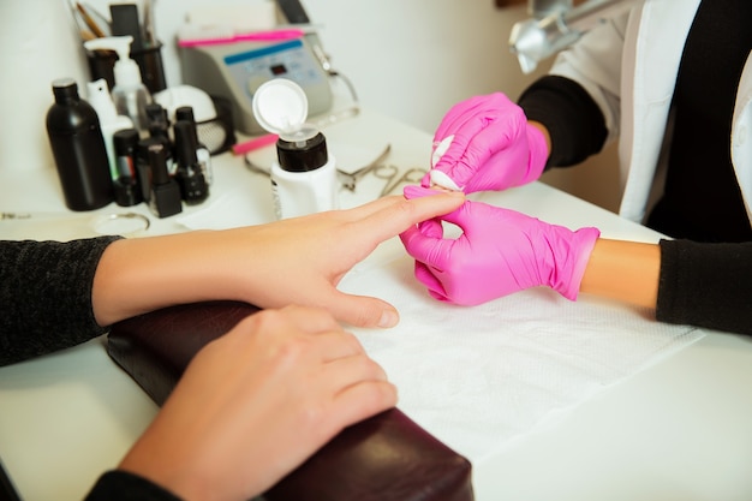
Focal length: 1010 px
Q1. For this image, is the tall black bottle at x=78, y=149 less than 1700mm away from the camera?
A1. yes

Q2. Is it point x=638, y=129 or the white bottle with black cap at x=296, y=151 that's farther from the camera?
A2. point x=638, y=129

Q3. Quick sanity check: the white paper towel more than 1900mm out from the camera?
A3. no

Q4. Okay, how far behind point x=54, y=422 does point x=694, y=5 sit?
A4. 223mm

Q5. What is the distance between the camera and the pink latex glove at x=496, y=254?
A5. 979mm

